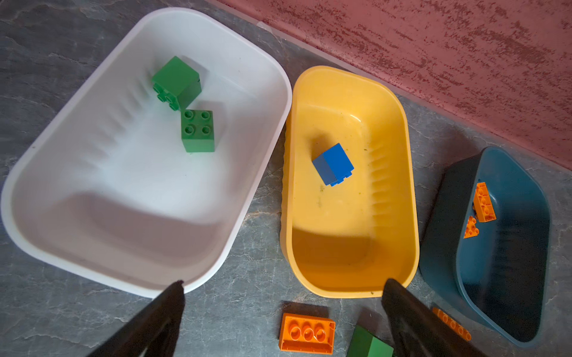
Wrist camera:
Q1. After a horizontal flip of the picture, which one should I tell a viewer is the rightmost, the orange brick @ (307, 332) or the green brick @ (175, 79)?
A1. The green brick.

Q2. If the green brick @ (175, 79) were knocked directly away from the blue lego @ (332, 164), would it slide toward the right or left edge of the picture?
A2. Left.

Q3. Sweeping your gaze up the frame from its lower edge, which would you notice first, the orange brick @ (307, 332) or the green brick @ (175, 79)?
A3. The orange brick.

